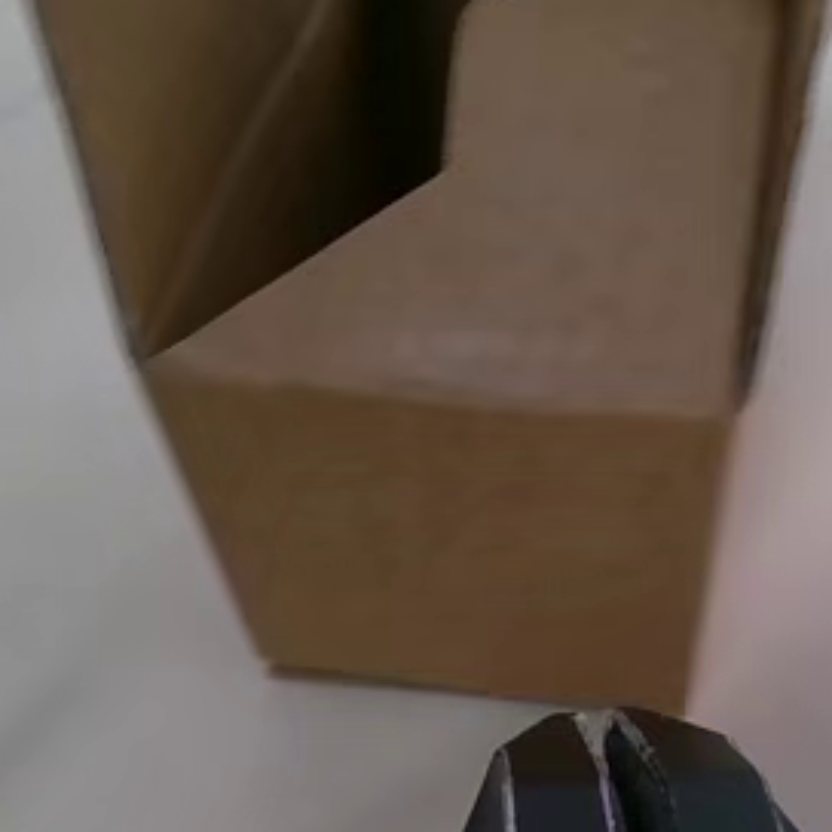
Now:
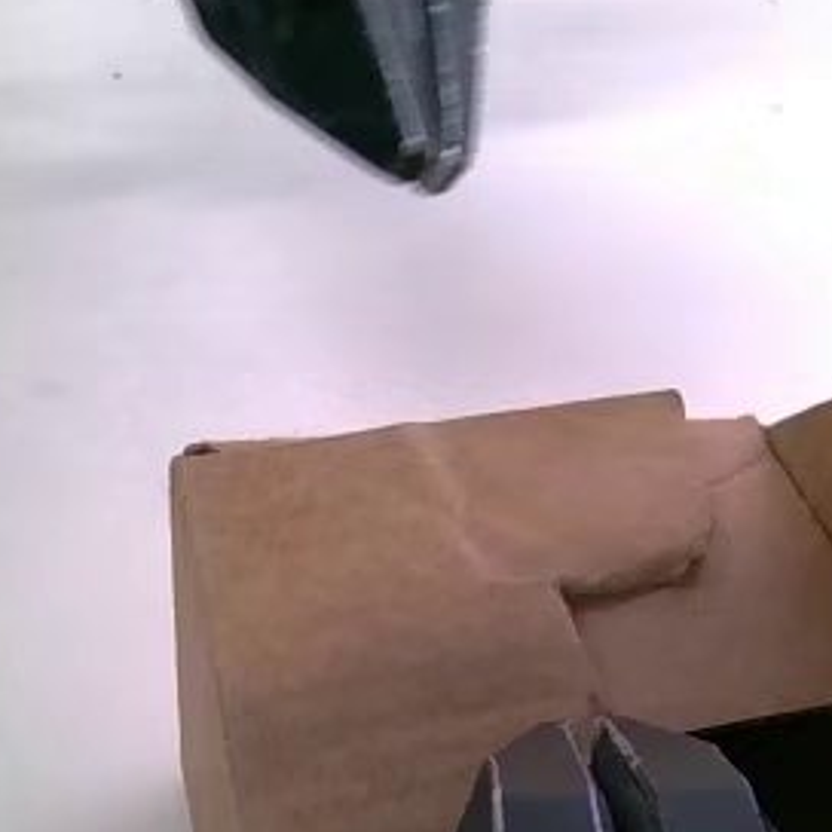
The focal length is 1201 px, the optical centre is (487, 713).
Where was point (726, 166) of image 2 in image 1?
out of view
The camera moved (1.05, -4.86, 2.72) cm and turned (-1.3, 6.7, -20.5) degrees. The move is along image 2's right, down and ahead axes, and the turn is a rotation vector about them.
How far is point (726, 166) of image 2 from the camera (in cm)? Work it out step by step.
Match in image 1: out of view, so can't triangulate
Estimated depth ≈ 27.0 cm
